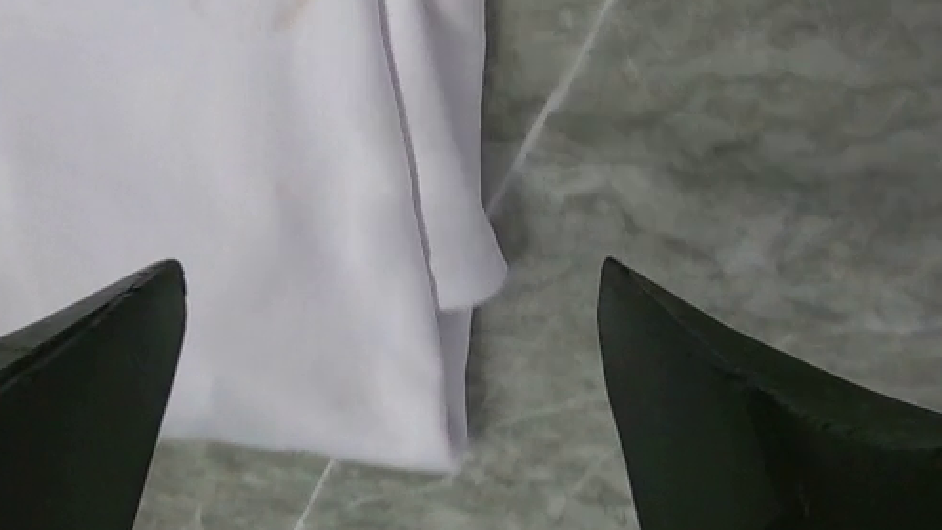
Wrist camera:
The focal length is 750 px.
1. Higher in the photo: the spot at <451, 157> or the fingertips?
The spot at <451, 157>.
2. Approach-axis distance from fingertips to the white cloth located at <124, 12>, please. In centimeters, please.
9.4 cm.
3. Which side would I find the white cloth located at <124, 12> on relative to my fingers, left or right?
Left.
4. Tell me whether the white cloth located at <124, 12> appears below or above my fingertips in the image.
Above.
